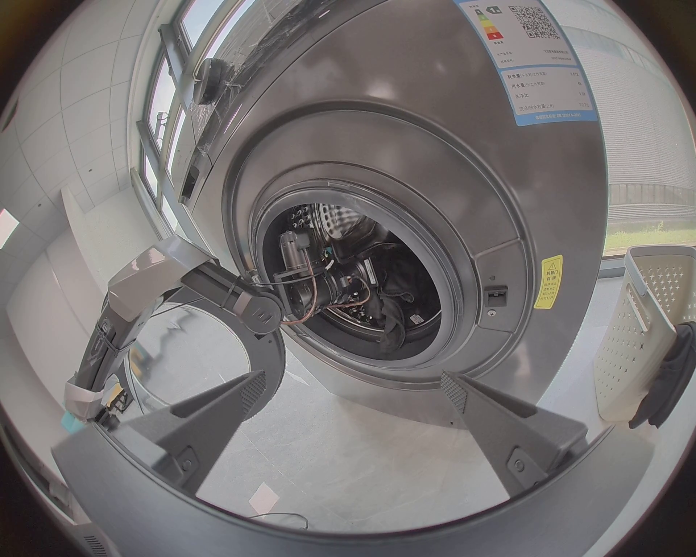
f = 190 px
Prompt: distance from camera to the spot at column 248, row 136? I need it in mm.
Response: roughly 154 mm

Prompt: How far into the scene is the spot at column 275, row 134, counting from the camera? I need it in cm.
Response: roughly 14.9 cm

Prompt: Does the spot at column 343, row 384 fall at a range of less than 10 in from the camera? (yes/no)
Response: no

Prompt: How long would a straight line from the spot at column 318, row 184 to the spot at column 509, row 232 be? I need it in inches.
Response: roughly 6.5 in

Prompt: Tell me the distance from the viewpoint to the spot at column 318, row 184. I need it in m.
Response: roughly 0.165 m

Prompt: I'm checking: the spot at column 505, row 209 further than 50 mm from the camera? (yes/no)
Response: yes

